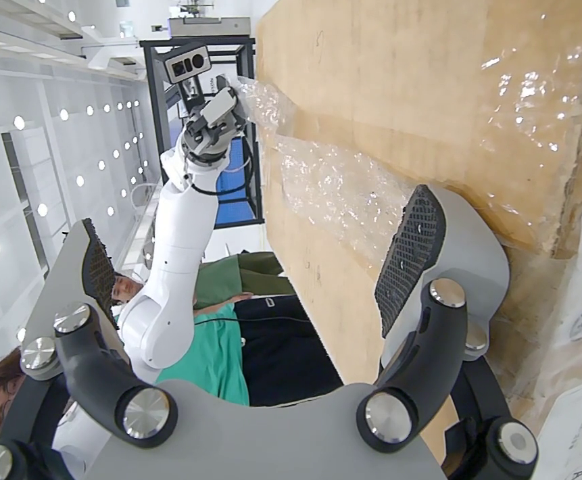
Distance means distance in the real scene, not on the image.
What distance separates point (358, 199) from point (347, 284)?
58 mm

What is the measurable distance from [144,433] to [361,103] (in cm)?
12.9

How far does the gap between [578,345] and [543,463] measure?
59 mm

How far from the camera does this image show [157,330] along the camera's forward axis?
1.845 ft

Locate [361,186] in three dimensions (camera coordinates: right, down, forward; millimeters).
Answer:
(31, -24, 149)

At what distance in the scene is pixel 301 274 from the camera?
0.286m

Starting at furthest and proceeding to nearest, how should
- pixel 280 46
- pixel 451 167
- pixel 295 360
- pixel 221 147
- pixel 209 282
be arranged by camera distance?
pixel 209 282
pixel 295 360
pixel 221 147
pixel 280 46
pixel 451 167

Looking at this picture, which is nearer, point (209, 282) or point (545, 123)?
point (545, 123)

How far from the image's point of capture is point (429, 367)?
0.066m

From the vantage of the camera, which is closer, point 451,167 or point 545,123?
point 545,123

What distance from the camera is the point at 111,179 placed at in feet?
18.066

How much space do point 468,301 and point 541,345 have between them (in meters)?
0.024

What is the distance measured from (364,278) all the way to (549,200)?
0.101 meters

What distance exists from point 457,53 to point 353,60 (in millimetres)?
59

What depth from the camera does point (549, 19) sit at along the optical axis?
0.189 ft

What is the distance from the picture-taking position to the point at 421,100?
9.8 centimetres

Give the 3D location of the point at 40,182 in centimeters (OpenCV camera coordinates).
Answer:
(-335.6, -73.2, 411.0)

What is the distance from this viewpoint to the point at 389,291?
0.096 meters

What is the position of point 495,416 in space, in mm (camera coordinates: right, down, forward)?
(44, 39, 75)

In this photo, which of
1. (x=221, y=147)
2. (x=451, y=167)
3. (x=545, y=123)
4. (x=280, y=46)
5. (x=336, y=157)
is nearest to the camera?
(x=545, y=123)

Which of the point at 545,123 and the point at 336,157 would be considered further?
the point at 336,157

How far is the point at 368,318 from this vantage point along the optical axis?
6.73 inches

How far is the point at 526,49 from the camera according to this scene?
0.210 ft
